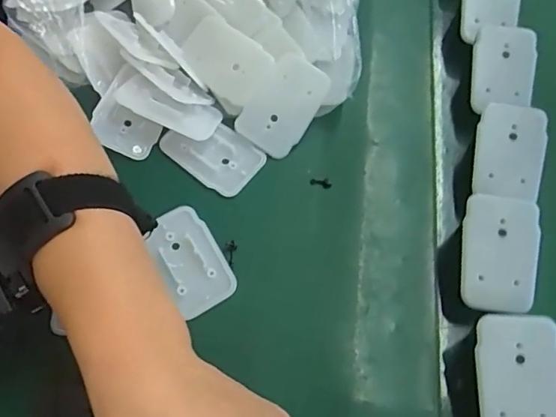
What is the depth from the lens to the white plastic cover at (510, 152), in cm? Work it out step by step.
Opposite edges: (516, 105), (503, 196)
True size across the line of sight ≈ 6.0 cm
Apparent size = √((516 - 503)² + (196 - 105)²) = 92 px
Focal length ≈ 510 px
Distance from the camera = focal length × true size / apparent size = 510 × 6.0 / 92 = 33.3 cm
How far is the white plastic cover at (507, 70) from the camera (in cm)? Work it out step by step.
Opposite edges: (481, 27), (481, 112)
True size across the line of sight ≈ 6.1 cm
Apparent size = 112 - 27 = 85 px
Distance from the camera = focal length × true size / apparent size = 510 × 6.1 / 85 = 36.6 cm
